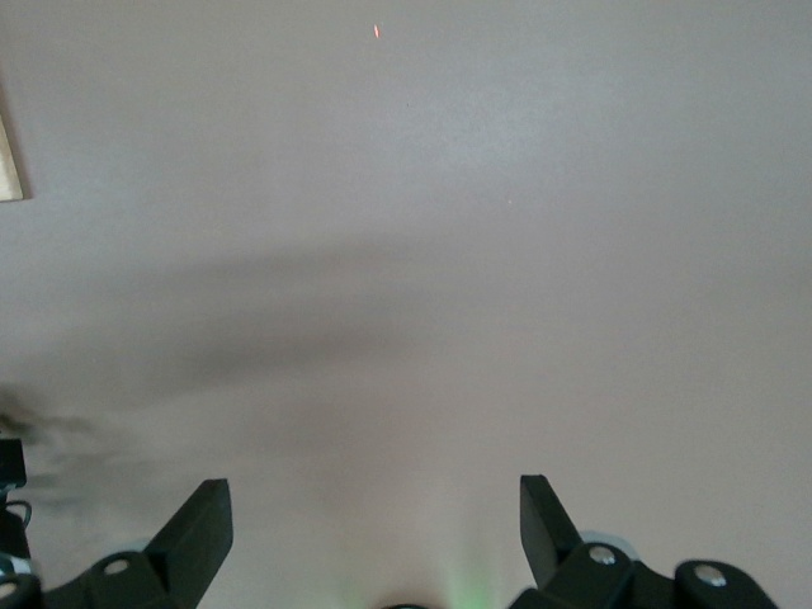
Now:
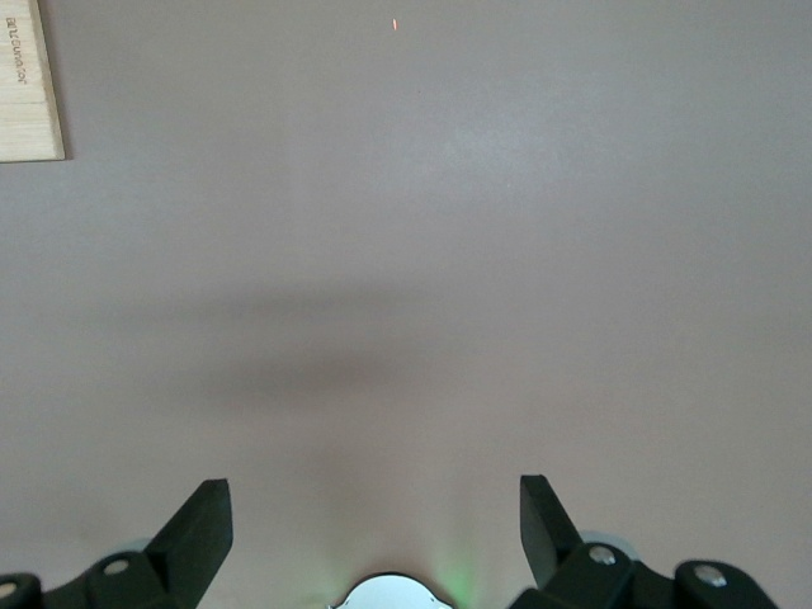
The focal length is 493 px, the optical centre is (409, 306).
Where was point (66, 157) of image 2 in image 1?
[25, 197]
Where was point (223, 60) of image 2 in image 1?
[189, 79]
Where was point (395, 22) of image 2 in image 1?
[376, 28]
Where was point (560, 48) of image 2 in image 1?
[561, 48]
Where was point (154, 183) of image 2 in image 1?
[123, 219]
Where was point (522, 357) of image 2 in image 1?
[531, 382]
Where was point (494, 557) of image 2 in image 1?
[510, 584]
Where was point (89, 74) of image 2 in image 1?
[40, 102]
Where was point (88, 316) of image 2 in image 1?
[65, 363]
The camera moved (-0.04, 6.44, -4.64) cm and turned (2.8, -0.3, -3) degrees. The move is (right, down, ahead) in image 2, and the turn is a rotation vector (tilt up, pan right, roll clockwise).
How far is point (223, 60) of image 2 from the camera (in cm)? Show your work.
Match in image 1: (189, 79)
Lens distortion: small
Without the rotation = (189, 79) rotated by (-2.8, 0.3, 3) degrees = (208, 97)
Shift in y = 97 - 60 = 37 px
Pixels from centre = 97 - 306 = -209 px
Depth = (focal length · move down - pixels from centre · move ahead) / shift = (493 · 6.44 - (-209) · (-4.64)) / 37 = (3174.92 - 969.76) / 37 = 2205.16 / 37 = 59.6 cm
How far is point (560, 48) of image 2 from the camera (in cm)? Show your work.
Match in image 1: (561, 48)
Lens distortion: small
Without the rotation = (561, 48) rotated by (-2.8, 0.3, 3) degrees = (573, 86)
Shift in y = 86 - 48 = 38 px
Pixels from centre = 86 - 306 = -220 px
Depth = (focal length · move down - pixels from centre · move ahead) / shift = (493 · 6.44 - (-220) · (-4.64)) / 38 = (3174.92 - 1020.8) / 38 = 2154.12 / 38 = 56.7 cm
